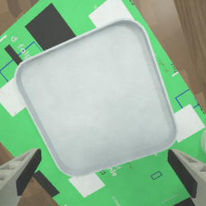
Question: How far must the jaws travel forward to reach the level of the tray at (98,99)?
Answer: That'd be 20.3 cm.

